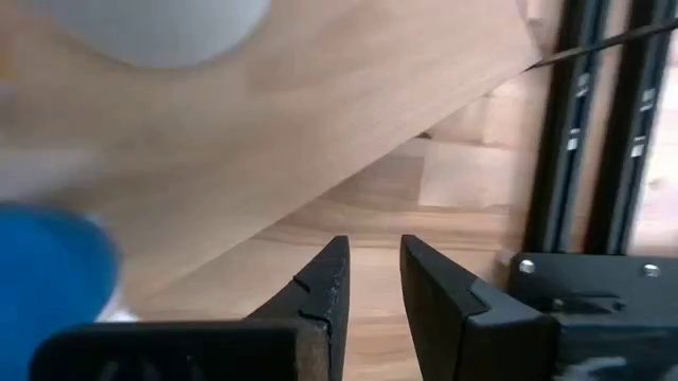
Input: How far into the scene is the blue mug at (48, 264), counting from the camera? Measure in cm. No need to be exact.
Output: 13 cm
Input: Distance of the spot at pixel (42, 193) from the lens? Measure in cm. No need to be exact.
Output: 15 cm
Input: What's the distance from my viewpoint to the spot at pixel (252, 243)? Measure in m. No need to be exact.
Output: 0.22 m
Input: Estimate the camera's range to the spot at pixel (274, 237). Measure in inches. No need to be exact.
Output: 9 in
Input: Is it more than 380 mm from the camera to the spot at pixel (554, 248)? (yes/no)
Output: No
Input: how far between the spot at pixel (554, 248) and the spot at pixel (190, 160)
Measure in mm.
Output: 247 mm
